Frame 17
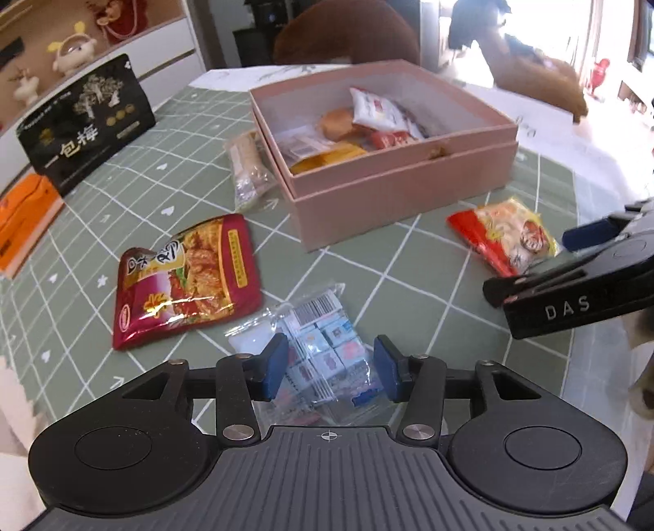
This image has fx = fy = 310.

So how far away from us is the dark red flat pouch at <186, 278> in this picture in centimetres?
20.5 cm
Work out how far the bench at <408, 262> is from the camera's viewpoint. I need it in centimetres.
20.8 cm
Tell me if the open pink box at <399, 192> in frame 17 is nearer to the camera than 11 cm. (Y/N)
N
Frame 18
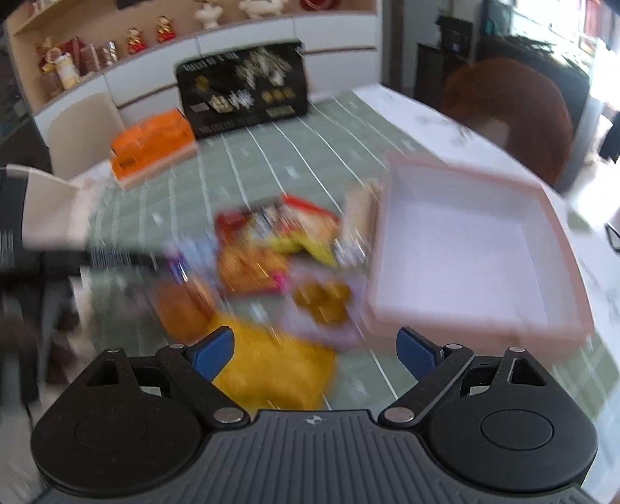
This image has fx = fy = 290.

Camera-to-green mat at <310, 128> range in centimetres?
47.0 cm
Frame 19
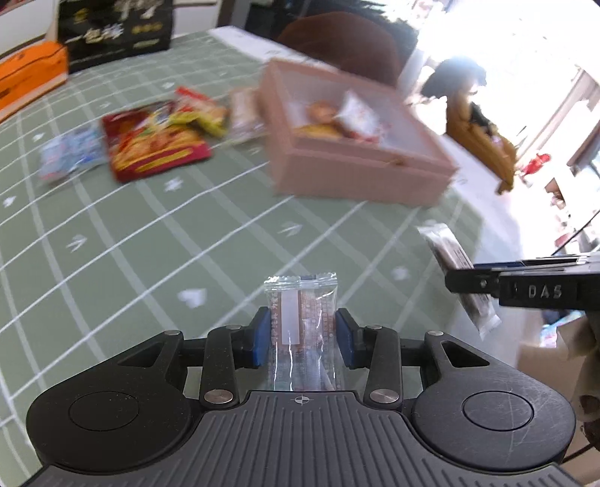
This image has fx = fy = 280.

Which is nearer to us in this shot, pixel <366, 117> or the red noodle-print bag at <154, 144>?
the red noodle-print bag at <154, 144>
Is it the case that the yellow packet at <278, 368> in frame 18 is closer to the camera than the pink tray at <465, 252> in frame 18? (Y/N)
Y
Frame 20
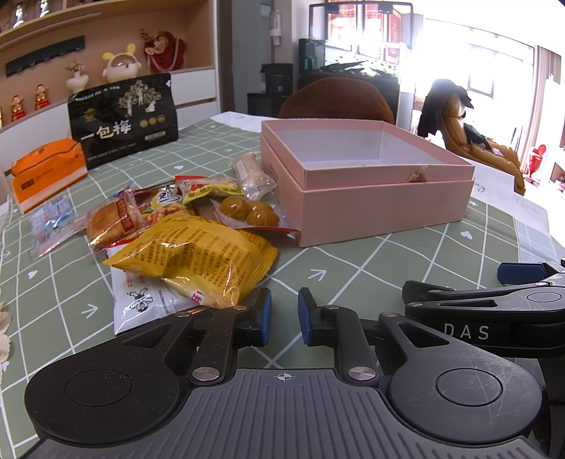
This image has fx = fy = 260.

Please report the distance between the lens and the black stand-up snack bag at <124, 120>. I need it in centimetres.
43.1 cm
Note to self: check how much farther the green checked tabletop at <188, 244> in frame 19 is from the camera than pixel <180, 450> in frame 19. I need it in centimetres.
15.3 cm
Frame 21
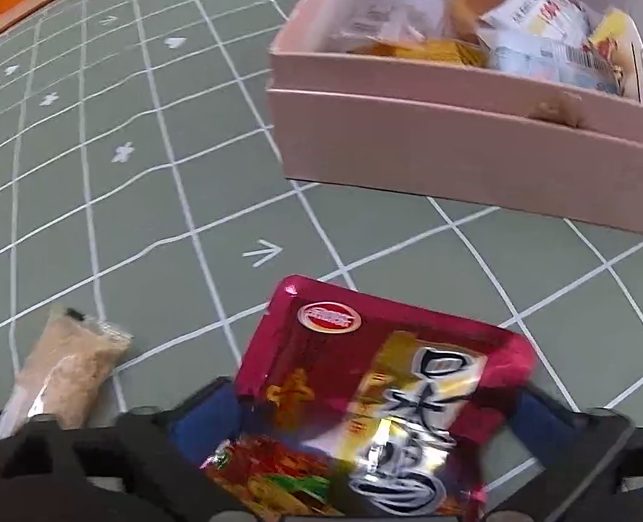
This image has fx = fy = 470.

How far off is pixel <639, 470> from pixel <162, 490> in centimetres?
8.1 cm
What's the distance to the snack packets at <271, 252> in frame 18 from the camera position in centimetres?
27.6 cm
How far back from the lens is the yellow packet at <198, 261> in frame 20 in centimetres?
14.8 cm
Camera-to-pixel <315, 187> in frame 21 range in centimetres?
20.5 cm
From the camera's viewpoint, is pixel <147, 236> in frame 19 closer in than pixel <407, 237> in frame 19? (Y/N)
Y
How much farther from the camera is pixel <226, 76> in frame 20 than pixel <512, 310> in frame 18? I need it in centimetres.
254.8 cm
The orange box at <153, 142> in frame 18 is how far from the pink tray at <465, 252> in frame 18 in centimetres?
47.6 cm
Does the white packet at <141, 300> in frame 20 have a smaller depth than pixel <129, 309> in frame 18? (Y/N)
Y
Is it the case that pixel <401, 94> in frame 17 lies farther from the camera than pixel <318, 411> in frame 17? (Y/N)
Y
